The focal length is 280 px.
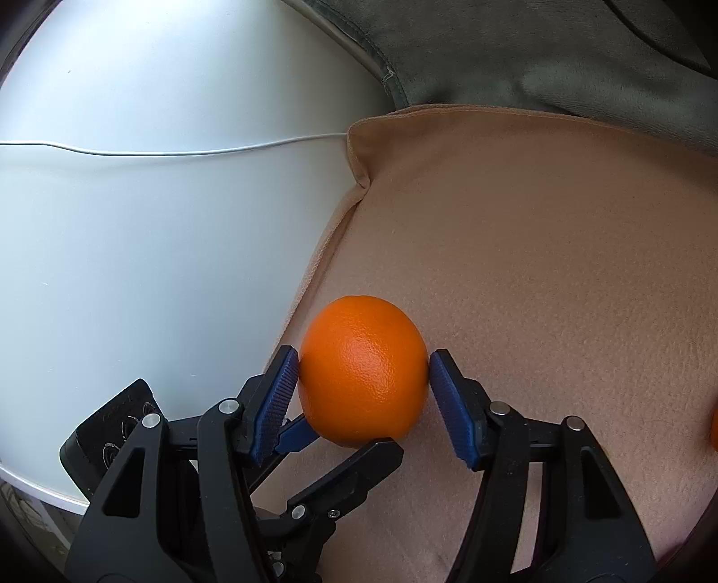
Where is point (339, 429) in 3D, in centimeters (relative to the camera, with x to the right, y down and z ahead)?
(-0.9, 6.1, 10.2)

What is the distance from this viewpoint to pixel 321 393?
0.343 feet

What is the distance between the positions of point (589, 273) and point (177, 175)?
10.17 inches

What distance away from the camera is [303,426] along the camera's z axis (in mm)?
144

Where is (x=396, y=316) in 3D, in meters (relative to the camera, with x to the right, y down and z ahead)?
(0.015, 0.014, 0.118)

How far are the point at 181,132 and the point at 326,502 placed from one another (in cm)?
22.8

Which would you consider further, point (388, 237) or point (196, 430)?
point (388, 237)

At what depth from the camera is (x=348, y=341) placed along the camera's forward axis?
0.348 feet

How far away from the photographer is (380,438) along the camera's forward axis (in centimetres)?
9.6

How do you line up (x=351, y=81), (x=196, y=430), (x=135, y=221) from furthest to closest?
(x=351, y=81) → (x=135, y=221) → (x=196, y=430)

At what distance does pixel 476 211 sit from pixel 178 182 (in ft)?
0.67

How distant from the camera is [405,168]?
21.4 cm

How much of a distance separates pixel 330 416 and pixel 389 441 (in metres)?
0.03

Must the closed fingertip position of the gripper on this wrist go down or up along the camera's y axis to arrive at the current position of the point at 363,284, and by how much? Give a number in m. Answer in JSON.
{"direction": "up", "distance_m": 0.035}

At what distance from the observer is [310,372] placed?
109 mm

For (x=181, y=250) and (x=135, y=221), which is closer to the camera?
(x=135, y=221)

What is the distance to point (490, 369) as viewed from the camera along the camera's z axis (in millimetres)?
127

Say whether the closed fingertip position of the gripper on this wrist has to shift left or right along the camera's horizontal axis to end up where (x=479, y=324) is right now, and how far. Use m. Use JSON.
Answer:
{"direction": "right", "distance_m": 0.063}

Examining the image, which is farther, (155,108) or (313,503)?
(155,108)

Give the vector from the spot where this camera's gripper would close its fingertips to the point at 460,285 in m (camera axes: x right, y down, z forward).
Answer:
(0.057, -0.035, 0.026)

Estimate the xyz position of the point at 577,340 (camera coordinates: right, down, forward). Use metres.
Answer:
(0.104, 0.027, 0.100)

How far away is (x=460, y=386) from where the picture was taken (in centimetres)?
8.5

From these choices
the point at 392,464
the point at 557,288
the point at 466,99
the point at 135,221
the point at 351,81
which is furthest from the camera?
the point at 351,81

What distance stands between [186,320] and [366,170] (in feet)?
0.67

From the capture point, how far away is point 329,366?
104 millimetres

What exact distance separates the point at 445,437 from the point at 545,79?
22.8cm

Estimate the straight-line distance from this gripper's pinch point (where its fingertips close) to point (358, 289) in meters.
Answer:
0.09
